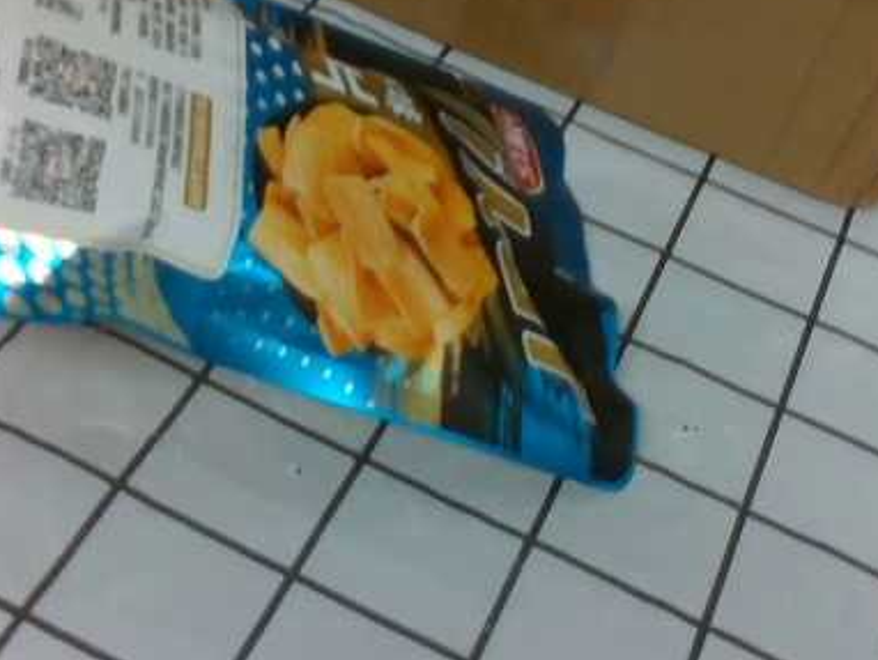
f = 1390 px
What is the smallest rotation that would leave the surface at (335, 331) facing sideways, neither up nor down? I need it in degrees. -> 43
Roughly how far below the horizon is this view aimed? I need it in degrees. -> 49
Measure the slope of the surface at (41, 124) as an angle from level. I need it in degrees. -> 22
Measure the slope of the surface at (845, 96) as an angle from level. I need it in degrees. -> 84
